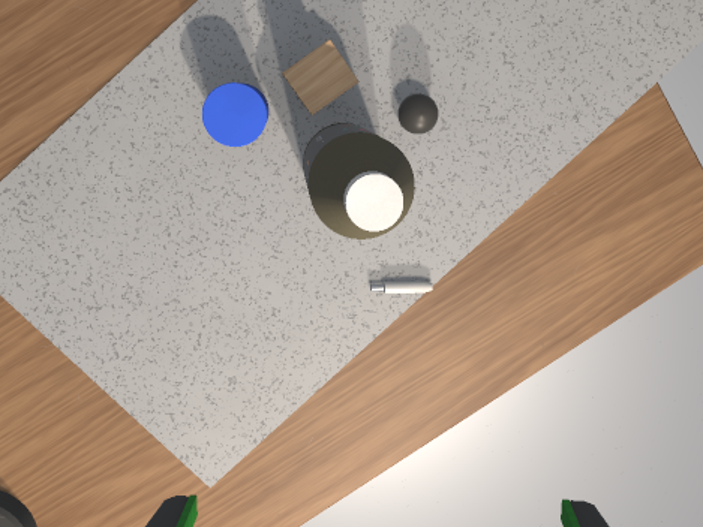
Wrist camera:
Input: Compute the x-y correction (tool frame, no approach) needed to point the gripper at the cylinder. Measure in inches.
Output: Approximately 3.7 inches left and 1.6 inches up.
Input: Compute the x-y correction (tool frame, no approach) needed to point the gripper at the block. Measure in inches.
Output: Approximately 1.7 inches left and 2.5 inches up.
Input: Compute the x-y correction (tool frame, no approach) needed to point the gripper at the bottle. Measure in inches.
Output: Approximately 0.3 inches left and 0.4 inches up.
